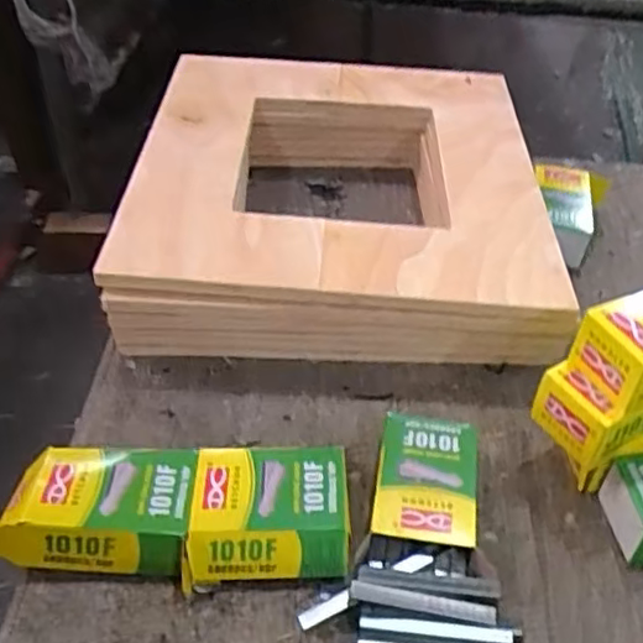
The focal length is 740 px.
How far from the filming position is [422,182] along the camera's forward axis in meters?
0.886

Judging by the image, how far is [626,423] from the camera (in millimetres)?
532

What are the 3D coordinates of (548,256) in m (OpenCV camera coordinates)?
(0.209, -0.060, 0.668)

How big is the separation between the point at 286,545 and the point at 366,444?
0.409 ft

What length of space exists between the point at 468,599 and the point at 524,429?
0.176m

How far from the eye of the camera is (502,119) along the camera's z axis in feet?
2.814

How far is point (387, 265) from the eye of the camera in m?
0.640

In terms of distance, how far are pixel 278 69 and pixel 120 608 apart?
2.081 ft

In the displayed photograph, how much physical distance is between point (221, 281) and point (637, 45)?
1094mm

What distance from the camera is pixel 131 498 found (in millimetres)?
538

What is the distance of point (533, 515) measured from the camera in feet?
1.867

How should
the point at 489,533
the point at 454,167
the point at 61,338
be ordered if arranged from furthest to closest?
1. the point at 61,338
2. the point at 454,167
3. the point at 489,533

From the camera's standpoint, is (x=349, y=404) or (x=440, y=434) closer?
(x=440, y=434)

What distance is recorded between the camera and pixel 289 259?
635 millimetres

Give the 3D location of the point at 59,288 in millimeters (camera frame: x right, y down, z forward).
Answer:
(-533, -68, 1559)

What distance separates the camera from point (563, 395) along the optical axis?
0.536 metres

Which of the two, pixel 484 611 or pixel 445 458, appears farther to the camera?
pixel 445 458

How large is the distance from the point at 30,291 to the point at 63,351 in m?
0.217

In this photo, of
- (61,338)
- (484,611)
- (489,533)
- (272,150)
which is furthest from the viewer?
(61,338)

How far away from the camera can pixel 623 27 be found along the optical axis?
1315 millimetres

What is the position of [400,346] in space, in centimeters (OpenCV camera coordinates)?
(7.1, 2.3, 66.5)

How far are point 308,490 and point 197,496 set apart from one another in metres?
0.081

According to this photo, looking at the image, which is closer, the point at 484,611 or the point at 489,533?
the point at 484,611
